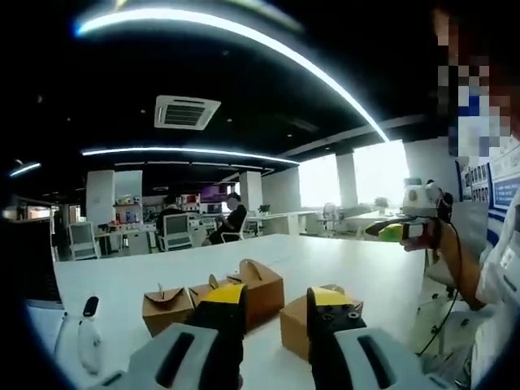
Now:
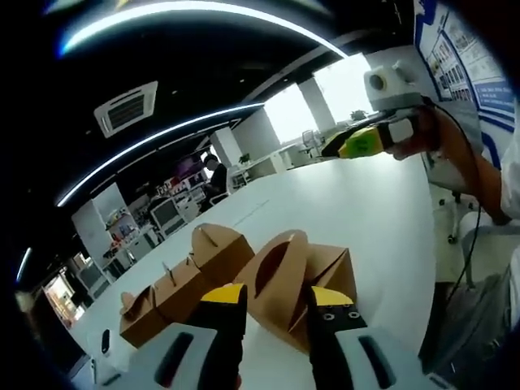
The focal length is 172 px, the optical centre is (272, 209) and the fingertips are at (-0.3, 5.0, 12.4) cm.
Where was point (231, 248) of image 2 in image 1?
[270, 286]
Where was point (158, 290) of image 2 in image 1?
[198, 295]
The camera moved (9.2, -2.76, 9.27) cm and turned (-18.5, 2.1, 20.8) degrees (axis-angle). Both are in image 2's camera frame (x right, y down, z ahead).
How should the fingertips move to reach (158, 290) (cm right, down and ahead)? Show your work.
Same point in image 1: (198, 295)
Lens distortion: too large to triangulate
Depth by eye ~ 21.3 cm
Right of the camera ~ -18.7 cm
Down from the camera ~ 13.4 cm
From the fingertips = (right, down, depth) - fingertips = (-18.7, 13.4, 21.3) - (-0.3, 5.0, 12.4) = (-18.4, 8.4, 8.9) cm
Between the fingers? no
